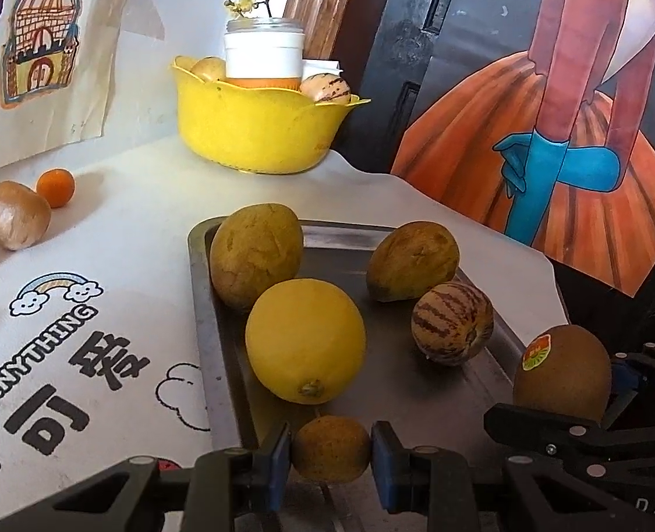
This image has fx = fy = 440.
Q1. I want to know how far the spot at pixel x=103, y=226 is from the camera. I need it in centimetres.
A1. Roughly 29.0 cm from the viewpoint.

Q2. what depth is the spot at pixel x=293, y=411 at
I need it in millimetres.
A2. About 195 mm from the camera.

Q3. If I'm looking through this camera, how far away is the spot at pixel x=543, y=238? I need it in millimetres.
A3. I'd say 781 mm.

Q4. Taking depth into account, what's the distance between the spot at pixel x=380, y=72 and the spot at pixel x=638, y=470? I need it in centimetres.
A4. It comes to 73.5 cm.

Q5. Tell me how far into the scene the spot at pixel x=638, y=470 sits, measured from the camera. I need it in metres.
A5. It's about 0.108 m away.

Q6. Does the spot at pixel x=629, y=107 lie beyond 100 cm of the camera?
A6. No

